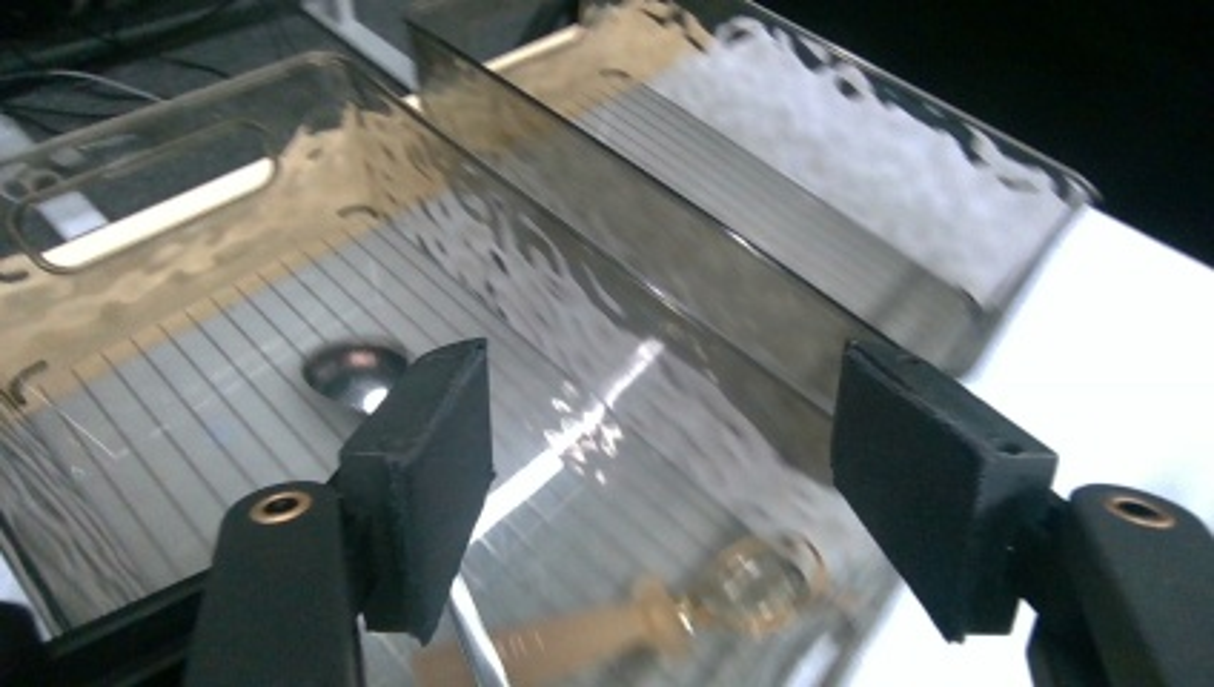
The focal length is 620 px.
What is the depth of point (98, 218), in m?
0.211
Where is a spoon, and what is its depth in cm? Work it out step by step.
Position in the image: (350, 370)
Opposite edges: (338, 402), (364, 345)
Size in pixels = √((364 - 338)² + (402 - 345)²) = 63 px
Physical size ≈ 2.3 cm
Distance = focal length · physical size / size in pixels = 620 · 2.3 / 63 = 22.6 cm
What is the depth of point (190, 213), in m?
0.234
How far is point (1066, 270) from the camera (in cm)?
33.3
